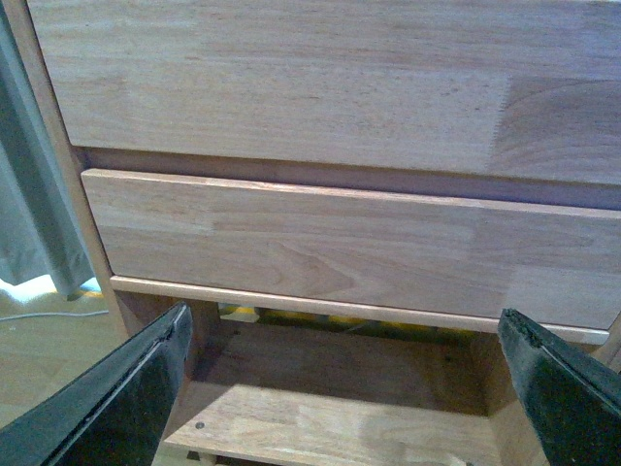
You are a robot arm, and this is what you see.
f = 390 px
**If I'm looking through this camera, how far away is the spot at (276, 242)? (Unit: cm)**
40.0 cm.

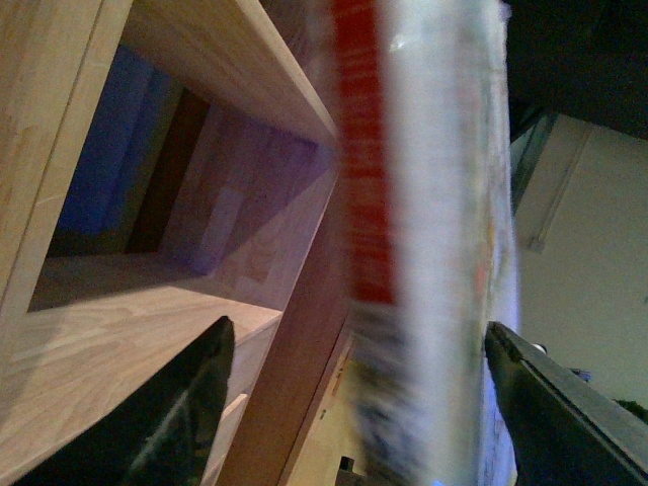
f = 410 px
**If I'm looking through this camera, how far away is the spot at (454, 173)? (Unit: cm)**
8.4 cm.

